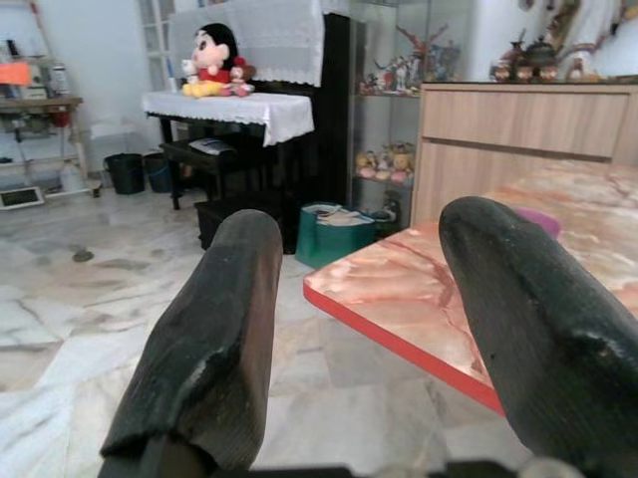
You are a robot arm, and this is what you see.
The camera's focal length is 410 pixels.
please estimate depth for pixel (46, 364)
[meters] Roughly 1.334m.
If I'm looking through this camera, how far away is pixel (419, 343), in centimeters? Somewhere near 31.4cm.
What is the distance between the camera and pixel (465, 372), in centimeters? It's about 28.3cm away.
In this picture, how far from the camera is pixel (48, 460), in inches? I'd say 39.9in.
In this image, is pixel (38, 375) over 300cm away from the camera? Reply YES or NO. NO.
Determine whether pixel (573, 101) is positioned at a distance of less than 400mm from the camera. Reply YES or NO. NO.
